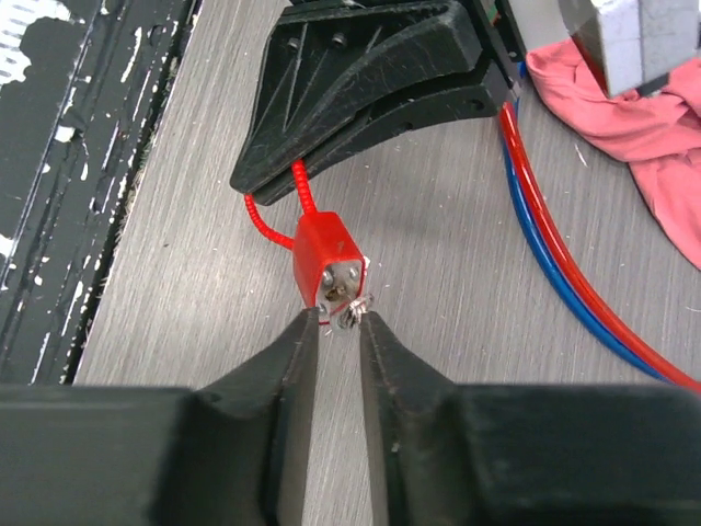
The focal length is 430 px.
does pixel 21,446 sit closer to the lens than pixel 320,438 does yes
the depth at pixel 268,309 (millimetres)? roughly 344 millimeters
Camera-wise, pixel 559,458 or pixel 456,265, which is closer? pixel 559,458
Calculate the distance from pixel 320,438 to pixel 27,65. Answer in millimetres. roughly 369 millimeters
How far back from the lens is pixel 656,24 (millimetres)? roughly 111 millimeters
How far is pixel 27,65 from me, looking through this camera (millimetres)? roughly 328 millimeters
